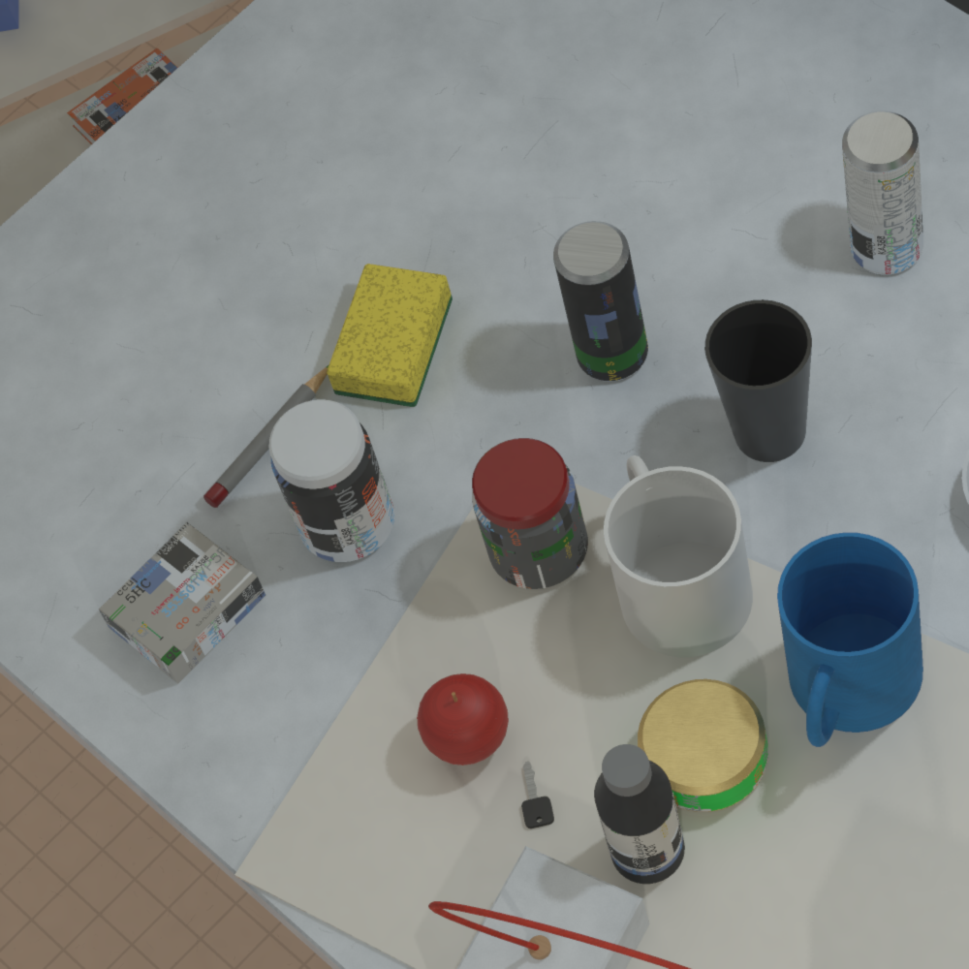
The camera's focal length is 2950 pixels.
1. How far away from the viewer does the bottle located at (639,816) sit?
A: 6.1 ft B: 4.3 ft
A
2. I'm trying to tell which is farther from the camera, the can located at (705,743) or pixel (443,52).
A: pixel (443,52) B: the can located at (705,743)
A
3. Taking 9 ft as the threshold, is the cup located at (763,359) beyond it from the camera?
A: No B: Yes
A
4. Is the gap between the camera and the marker located at (259,444) smaller than 17 ft?
A: Yes B: No
A
